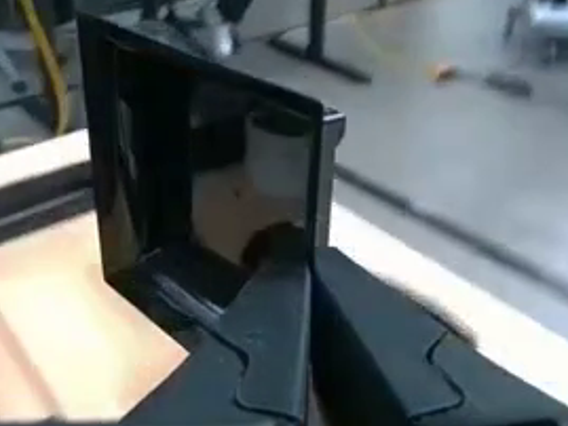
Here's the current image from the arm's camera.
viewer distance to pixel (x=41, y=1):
2.47 meters.
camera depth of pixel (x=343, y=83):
3.18 meters.
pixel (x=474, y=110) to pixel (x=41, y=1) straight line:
1.83 meters.
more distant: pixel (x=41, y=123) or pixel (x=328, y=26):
Pixel (x=328, y=26).
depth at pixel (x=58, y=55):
2.63 meters.
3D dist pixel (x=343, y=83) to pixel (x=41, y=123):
1.37 meters.
